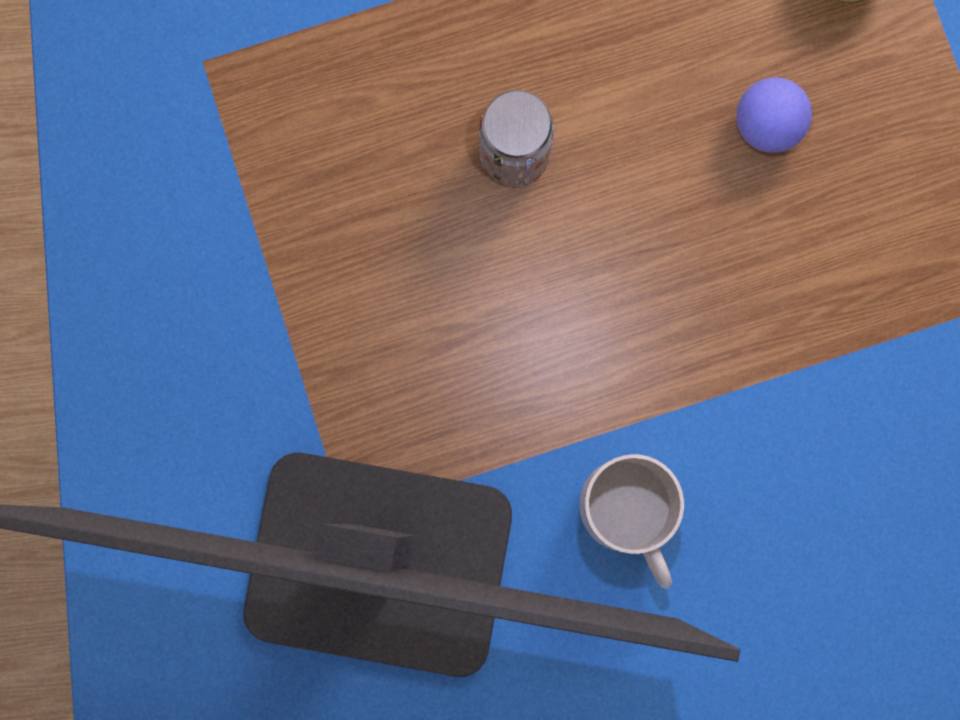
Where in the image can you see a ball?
(774,115)

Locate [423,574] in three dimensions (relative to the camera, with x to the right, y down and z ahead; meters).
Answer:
(-0.044, 0.168, 1.191)

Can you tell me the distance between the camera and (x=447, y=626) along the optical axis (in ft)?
4.41

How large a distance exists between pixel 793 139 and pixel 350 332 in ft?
1.42

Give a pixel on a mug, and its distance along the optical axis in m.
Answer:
[633,508], 1.361 m

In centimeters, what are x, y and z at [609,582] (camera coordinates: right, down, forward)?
(11.5, 19.8, 135.8)

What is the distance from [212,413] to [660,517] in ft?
1.35

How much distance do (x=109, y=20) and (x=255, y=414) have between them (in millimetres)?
393

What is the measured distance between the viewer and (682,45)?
1.41 m

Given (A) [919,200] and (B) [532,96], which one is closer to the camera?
(B) [532,96]

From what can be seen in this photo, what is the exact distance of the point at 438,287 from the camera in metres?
1.39

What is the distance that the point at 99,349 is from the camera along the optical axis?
1.38 meters

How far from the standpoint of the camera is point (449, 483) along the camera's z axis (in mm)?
1359

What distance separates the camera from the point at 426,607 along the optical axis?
134.7 cm

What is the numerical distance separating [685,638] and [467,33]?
69.0 cm

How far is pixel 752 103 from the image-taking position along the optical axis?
4.416ft

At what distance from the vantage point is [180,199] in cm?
139.8

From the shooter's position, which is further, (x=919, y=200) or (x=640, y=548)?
(x=919, y=200)
